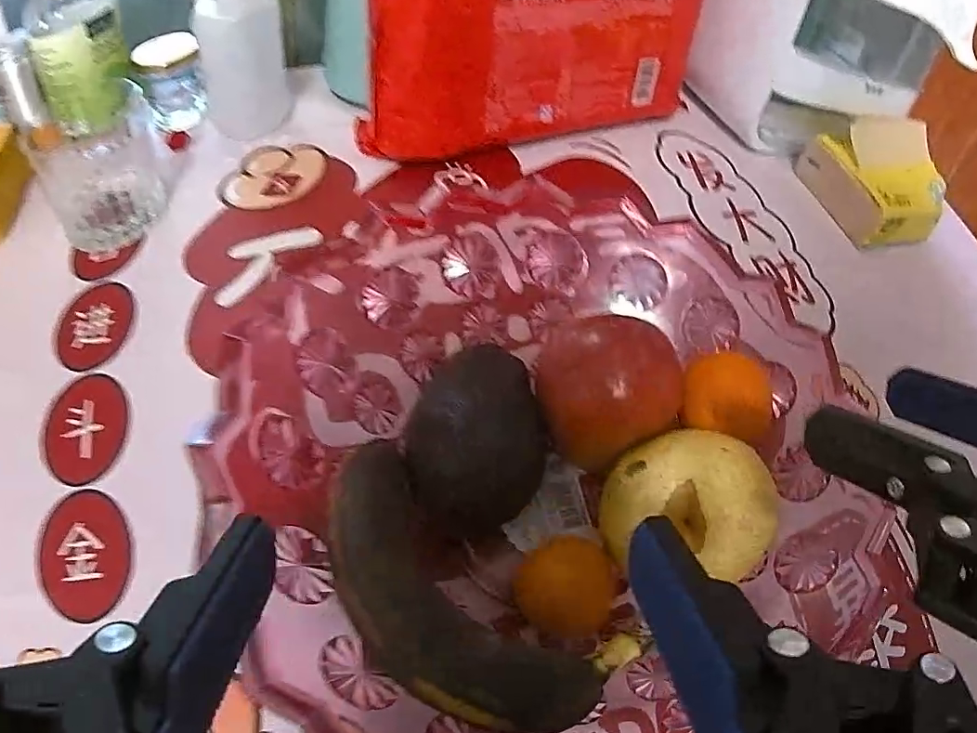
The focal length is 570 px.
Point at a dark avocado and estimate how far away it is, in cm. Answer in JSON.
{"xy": [476, 449], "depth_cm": 20.7}
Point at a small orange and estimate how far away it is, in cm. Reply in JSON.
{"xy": [729, 394], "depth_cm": 21.7}
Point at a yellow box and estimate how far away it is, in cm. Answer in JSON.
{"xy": [879, 184], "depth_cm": 35.4}
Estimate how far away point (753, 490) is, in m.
0.186
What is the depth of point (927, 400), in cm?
14.1
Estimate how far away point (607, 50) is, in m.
0.350
